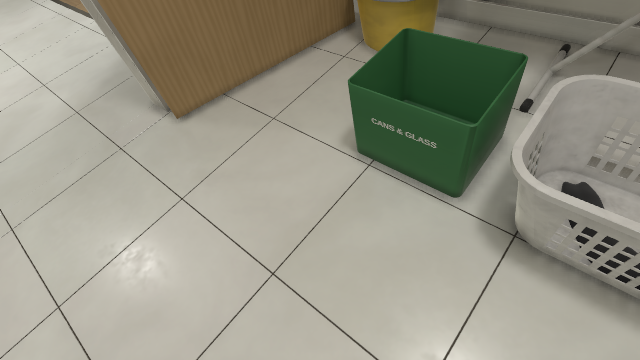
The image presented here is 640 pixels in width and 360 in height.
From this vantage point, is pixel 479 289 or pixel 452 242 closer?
pixel 479 289

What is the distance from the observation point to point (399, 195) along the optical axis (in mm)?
1004

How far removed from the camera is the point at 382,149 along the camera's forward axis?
1026 mm

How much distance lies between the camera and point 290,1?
1395 millimetres

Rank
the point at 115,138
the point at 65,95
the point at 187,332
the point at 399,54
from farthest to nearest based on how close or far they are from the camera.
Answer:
the point at 65,95 → the point at 115,138 → the point at 399,54 → the point at 187,332

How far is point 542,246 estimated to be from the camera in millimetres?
811

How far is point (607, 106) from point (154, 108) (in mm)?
1573

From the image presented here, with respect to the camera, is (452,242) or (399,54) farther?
(399,54)

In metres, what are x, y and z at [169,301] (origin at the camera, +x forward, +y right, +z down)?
(0.928, -0.407, 0.329)

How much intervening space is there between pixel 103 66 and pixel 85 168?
791 mm

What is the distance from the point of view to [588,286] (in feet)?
2.518

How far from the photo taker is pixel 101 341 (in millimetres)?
893

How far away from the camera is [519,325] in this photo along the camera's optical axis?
745 mm

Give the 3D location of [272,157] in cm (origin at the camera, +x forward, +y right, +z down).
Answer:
(119.2, -16.5, -7.8)

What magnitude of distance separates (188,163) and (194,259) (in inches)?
15.89

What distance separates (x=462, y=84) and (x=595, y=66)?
54.6cm

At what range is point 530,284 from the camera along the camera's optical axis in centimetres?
79.2

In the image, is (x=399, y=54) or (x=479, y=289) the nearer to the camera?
(x=479, y=289)

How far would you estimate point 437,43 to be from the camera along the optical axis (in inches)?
39.35

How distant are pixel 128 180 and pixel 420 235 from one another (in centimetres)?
103.4

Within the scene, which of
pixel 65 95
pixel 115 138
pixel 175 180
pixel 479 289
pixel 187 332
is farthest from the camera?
pixel 65 95

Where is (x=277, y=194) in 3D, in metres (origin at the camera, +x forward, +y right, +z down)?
(1.088, -0.135, 0.046)

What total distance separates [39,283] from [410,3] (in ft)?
5.009
